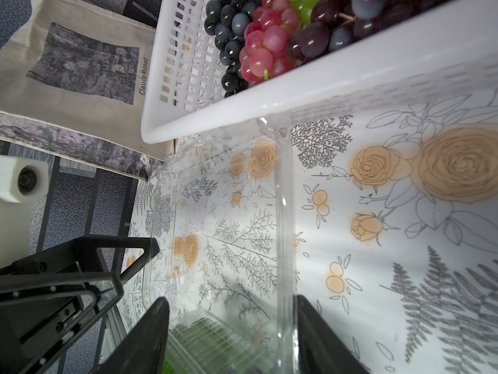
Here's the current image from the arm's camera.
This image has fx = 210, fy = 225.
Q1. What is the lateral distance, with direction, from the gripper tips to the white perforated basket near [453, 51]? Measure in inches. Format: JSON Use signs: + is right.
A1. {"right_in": 1.9}

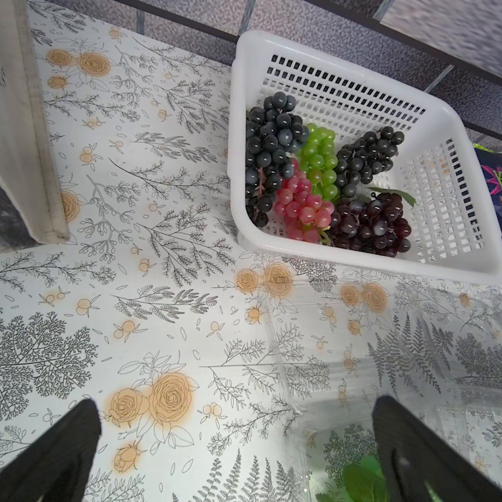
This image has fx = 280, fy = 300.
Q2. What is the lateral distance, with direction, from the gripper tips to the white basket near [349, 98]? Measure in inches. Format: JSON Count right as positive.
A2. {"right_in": 6.6}

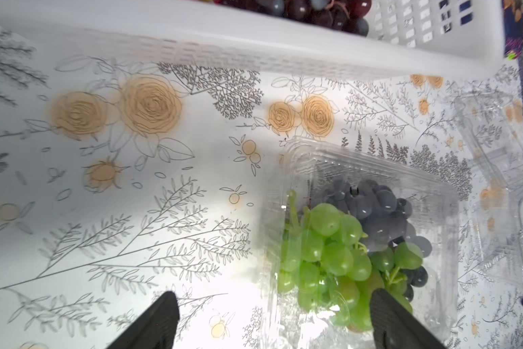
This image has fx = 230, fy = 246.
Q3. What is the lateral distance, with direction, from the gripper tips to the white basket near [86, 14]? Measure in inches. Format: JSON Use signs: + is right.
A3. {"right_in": -2.1}

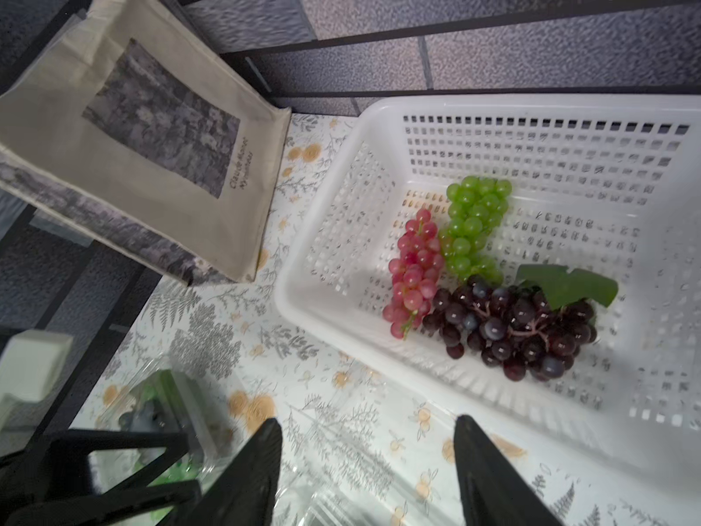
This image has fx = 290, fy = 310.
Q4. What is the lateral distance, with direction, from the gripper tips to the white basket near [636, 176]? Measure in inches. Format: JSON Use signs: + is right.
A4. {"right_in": 10.1}

